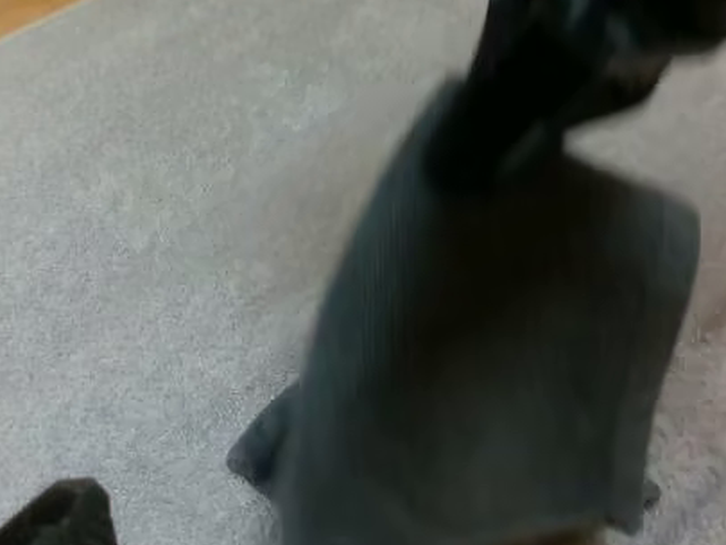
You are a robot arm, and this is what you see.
The actual distance between the point at [492, 210] and the point at [350, 135] is close to 286 mm.
In terms of distance to the camera, between the point at [710, 40] and the point at [499, 515] the larger belongs to the point at [499, 515].
The picture puts the point at [97, 368] at a depth of 501 mm.
Checking the point at [606, 31] against the point at [350, 135], the one with less depth is the point at [606, 31].
Of the point at [228, 138] and the point at [492, 210], the more remote from the camera is the point at [228, 138].
